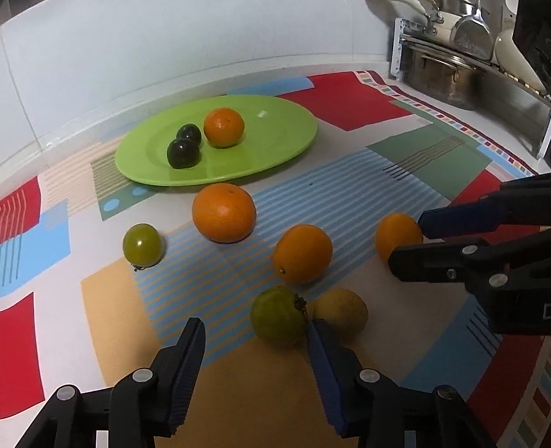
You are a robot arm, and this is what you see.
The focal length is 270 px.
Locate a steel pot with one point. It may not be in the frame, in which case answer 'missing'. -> column 439, row 74
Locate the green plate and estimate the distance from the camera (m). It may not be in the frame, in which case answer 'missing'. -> column 271, row 151, 0.243 m
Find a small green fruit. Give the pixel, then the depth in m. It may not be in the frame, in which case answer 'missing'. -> column 143, row 244, 0.150 m
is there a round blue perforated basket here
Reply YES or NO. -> NO.
